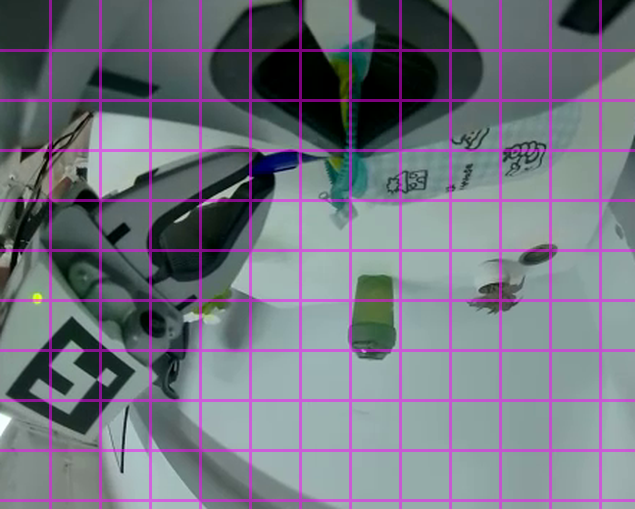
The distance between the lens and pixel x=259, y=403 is 70 cm.
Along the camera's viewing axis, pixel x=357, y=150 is 10 cm out.
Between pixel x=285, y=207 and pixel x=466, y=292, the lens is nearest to pixel x=285, y=207.
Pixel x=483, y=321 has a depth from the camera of 40 cm.
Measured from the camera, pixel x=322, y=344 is 66 cm away.
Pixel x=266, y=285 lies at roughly 57 cm from the camera.
